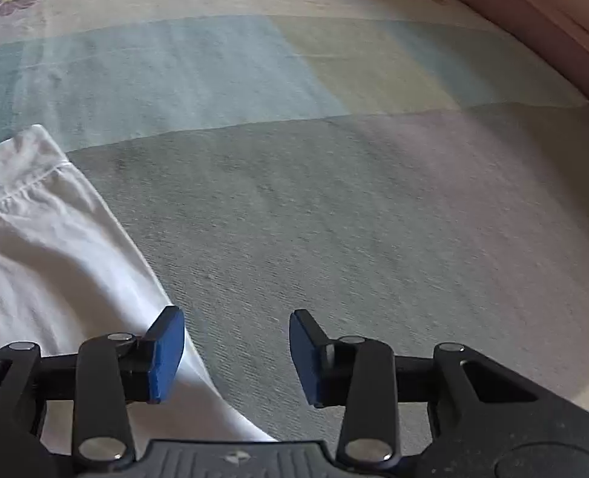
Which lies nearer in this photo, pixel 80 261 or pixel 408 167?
pixel 80 261

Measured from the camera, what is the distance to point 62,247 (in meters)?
0.19

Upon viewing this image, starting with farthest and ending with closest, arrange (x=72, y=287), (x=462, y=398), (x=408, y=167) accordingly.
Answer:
(x=408, y=167) > (x=72, y=287) > (x=462, y=398)

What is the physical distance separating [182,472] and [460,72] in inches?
18.20

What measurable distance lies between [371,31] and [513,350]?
36.4cm

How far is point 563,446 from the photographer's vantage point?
5.2 cm

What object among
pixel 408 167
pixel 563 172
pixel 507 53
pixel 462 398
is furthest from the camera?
pixel 507 53

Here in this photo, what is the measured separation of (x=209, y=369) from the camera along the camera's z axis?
0.565 feet

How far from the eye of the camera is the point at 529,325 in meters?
0.22

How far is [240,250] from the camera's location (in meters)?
0.22

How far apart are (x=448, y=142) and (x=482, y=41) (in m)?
0.30

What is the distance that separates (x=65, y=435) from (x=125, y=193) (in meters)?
0.13

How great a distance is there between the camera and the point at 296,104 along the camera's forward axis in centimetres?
31.3

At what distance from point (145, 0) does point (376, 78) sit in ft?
0.83

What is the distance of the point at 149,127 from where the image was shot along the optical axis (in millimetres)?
265

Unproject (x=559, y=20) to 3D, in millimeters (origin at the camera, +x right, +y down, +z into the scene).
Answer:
(385, -295, 502)

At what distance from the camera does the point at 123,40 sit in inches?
13.18

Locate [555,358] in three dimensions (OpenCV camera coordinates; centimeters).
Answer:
(14.4, 6.6, 21.1)

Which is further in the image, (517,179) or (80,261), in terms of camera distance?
(517,179)

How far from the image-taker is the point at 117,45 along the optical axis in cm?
32.9

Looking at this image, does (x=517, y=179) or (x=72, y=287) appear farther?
(x=517, y=179)

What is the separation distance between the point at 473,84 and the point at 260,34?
0.709ft

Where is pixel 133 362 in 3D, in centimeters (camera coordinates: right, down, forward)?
(-3.6, 2.9, 9.5)
